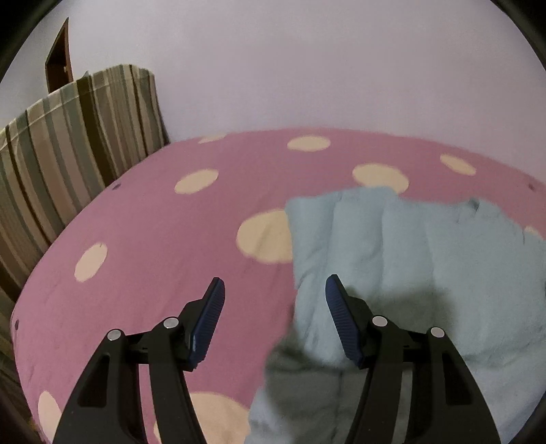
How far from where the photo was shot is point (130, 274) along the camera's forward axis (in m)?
0.237

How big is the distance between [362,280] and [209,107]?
71.2cm

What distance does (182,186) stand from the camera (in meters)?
0.399

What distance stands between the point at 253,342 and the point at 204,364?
4.9cm

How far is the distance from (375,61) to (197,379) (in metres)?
0.680

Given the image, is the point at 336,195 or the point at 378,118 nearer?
the point at 336,195

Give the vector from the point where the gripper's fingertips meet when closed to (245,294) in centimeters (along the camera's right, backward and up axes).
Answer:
(-2.9, -7.1, -3.0)

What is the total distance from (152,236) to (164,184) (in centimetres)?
18.8

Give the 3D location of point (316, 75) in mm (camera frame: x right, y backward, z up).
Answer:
(111, -447, 414)

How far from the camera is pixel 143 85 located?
0.556 meters

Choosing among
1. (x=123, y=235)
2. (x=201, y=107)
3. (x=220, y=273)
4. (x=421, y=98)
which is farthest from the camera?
(x=201, y=107)

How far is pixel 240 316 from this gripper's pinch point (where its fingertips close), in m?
0.077

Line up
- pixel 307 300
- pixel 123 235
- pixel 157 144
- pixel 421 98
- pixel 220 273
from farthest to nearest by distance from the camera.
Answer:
pixel 157 144
pixel 421 98
pixel 123 235
pixel 220 273
pixel 307 300

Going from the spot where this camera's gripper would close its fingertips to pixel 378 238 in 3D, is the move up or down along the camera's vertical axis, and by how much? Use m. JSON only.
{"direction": "up", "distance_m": 0.025}

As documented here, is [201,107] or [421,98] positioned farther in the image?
[201,107]

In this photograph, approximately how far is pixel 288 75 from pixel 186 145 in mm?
416

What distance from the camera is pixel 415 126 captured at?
0.434m

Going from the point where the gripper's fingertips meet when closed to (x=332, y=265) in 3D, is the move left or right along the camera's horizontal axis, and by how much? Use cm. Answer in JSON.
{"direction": "right", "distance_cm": 5.4}

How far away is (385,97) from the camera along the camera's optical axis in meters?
0.420

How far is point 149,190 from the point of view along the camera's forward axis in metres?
0.427

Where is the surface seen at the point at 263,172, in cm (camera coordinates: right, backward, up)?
(-2.2, -38.6, 10.8)

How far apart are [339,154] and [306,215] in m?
0.241

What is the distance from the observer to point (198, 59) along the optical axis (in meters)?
0.492

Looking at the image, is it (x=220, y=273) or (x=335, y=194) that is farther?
(x=335, y=194)

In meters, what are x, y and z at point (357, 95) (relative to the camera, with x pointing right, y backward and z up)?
(0.220, -0.448, 0.357)

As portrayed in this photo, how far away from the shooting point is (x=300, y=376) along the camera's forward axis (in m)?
0.119

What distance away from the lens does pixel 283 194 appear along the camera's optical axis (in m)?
0.321
